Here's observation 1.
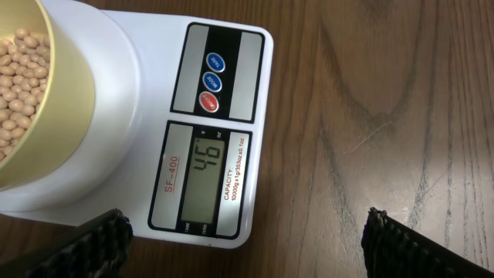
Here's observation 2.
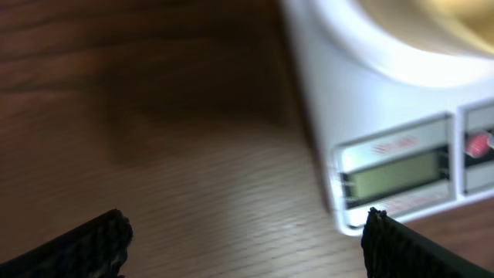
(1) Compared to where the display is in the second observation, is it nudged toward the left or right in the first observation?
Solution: left
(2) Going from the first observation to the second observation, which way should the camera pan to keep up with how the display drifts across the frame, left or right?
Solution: right
